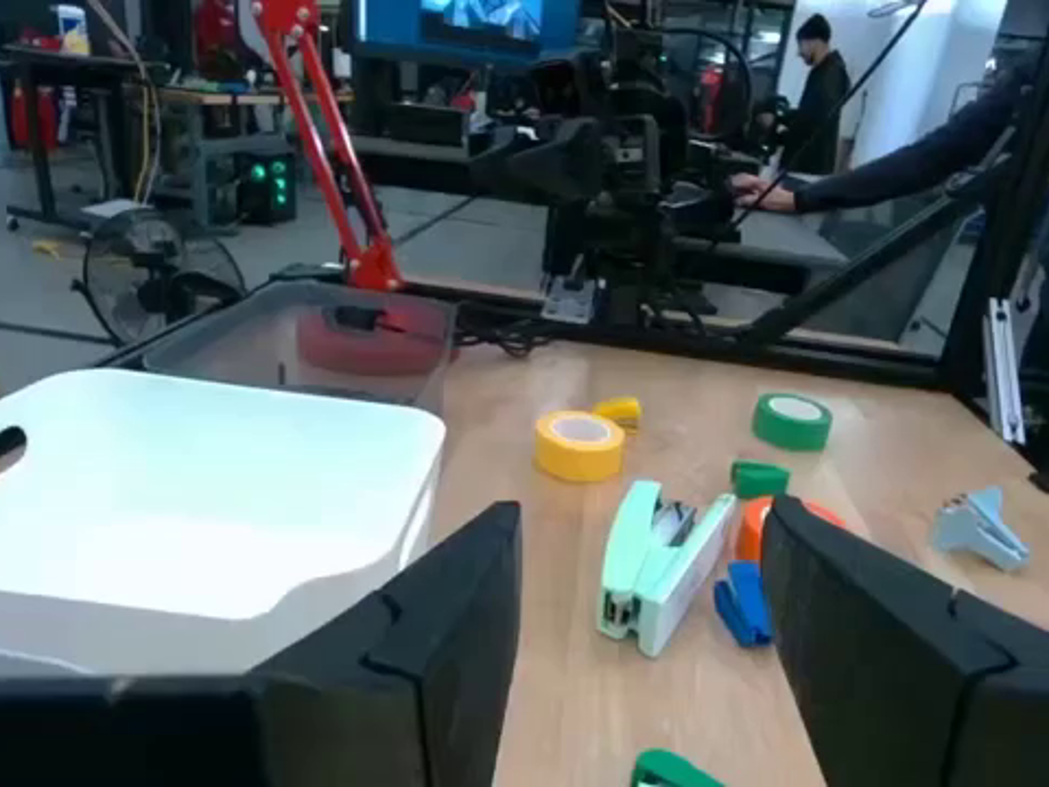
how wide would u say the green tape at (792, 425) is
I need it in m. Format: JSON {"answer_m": 0.059}
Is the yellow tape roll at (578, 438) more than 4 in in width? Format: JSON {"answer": false}
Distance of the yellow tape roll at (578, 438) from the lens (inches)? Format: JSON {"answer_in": 19.8}
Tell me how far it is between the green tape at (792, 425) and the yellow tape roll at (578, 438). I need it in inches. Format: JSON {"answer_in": 7.1}
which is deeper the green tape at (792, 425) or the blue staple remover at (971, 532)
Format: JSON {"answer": "green tape"}
